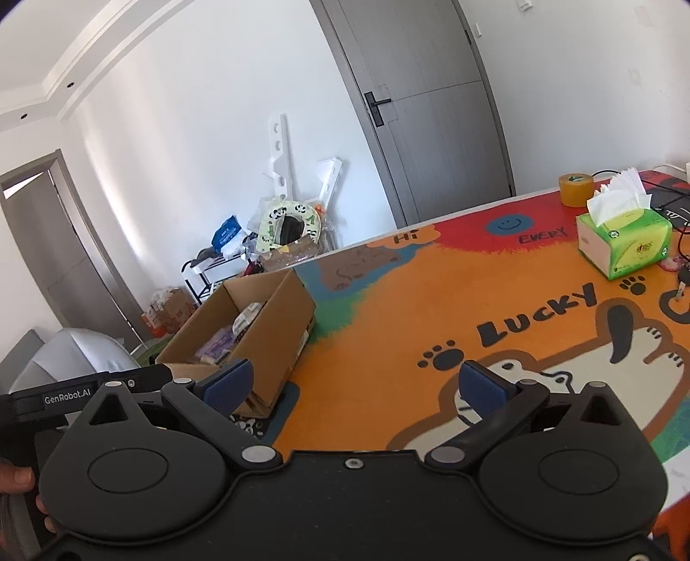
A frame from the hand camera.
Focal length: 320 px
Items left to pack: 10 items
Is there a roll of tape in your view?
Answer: Yes, there is a yellow roll of tape near the far edge of the table.
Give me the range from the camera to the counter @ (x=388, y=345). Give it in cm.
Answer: Close to 40 cm.
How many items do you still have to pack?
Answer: 10 items.
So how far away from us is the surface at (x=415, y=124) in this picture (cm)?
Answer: Looks like 179 cm.
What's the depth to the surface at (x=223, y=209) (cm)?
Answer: I'd say 214 cm.
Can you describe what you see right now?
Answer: I see a brightly painted table with a cardboard box, a tissue box and a roll of tape on it, in a white-walled room with grey doors, and a black gripper in front.
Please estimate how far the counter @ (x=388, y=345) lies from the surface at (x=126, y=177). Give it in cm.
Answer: Straight line: 266 cm.
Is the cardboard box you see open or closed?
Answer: It is open.
